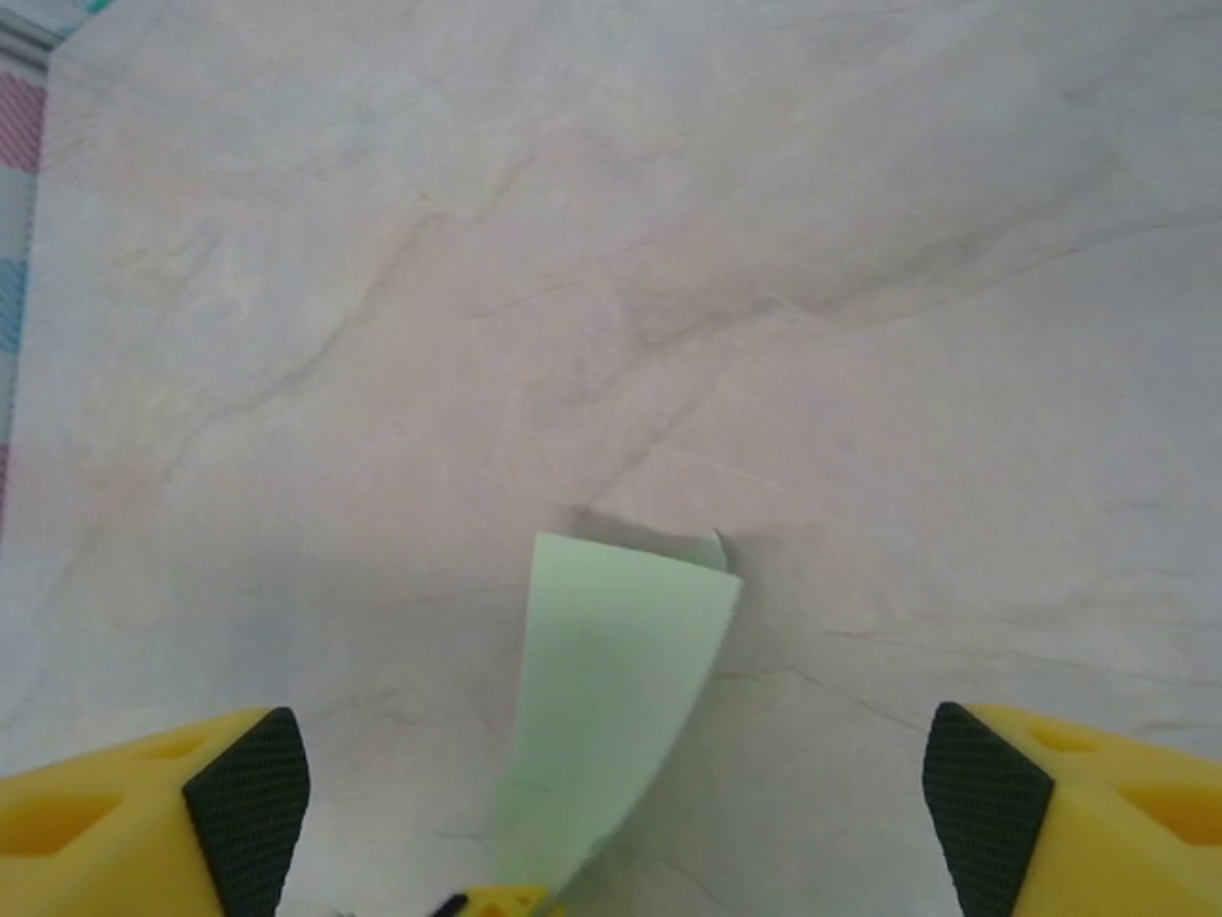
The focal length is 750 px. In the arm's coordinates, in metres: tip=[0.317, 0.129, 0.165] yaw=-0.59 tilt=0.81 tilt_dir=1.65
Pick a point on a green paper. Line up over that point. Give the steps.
Green paper: pixel (625, 625)
Going straight down, the gripper lands at: (899, 640)
Gap right in the image ≈ -0.097 m
Gap up in the image ≈ 0.001 m
Image right, in the arm's axes = (cos(yaw), sin(yaw)) = (cos(-0.59), sin(-0.59)) = (0.831, -0.556)
Image up, in the arm's axes = (-sin(yaw), cos(yaw)) = (0.556, 0.831)
Move = gap right × image right + gap up × image up = -0.097 × (0.831, -0.556) + 0.001 × (0.556, 0.831) = (-0.080, 0.055) m
Goal = tip + move = (0.317, 0.129) + (-0.080, 0.055) = (0.237, 0.184) m
Length of the move = √((-0.080)² + 0.055²) = 0.097 m
Lined up to begin with (within 0.02 m)? 0.097 ≥ 0.02, so no
